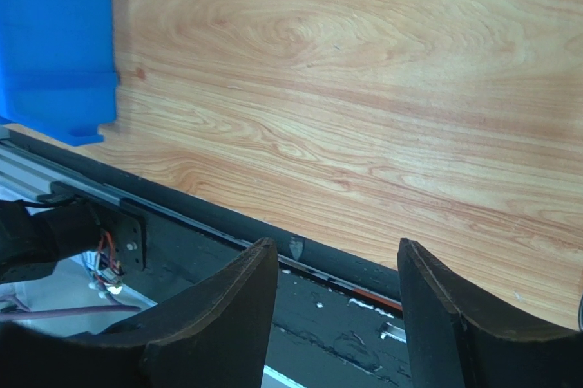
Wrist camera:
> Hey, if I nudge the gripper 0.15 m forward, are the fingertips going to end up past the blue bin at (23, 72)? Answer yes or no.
no
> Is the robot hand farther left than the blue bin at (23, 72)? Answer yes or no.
no
